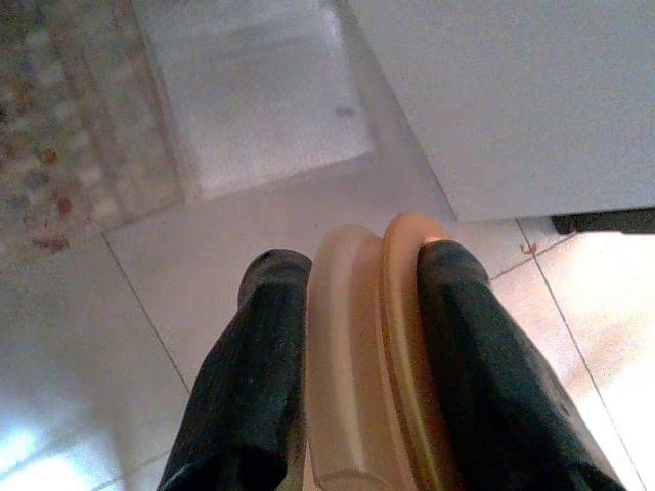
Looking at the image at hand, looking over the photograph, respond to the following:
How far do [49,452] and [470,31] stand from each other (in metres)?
0.794

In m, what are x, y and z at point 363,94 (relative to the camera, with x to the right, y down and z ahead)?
(0.048, -0.236, 0.646)

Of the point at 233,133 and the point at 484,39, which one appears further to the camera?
the point at 233,133

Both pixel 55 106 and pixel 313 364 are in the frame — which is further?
pixel 55 106

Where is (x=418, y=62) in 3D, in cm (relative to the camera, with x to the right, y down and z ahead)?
(11.0, -23.7, 53.3)

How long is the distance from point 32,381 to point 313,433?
0.728m

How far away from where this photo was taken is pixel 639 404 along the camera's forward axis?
708mm

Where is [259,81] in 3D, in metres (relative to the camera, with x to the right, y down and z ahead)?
(-0.113, -0.251, 0.629)

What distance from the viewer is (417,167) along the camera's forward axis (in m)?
0.658

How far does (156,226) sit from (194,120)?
0.172m

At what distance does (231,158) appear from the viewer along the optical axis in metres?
0.630

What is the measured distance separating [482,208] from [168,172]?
0.465 metres

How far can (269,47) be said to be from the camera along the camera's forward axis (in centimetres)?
62.9

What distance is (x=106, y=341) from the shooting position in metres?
0.620

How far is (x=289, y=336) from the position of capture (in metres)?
0.067

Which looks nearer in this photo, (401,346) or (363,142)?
(401,346)

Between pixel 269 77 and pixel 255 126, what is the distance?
7.9 centimetres

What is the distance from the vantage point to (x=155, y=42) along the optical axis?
0.614 meters

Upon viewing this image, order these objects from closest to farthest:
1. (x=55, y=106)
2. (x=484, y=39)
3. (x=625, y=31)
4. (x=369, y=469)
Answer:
(x=369, y=469), (x=625, y=31), (x=484, y=39), (x=55, y=106)

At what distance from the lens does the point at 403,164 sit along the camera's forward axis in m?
0.655

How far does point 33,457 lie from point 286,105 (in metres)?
0.653

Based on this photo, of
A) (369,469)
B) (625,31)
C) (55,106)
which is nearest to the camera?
(369,469)

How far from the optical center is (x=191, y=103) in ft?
2.038
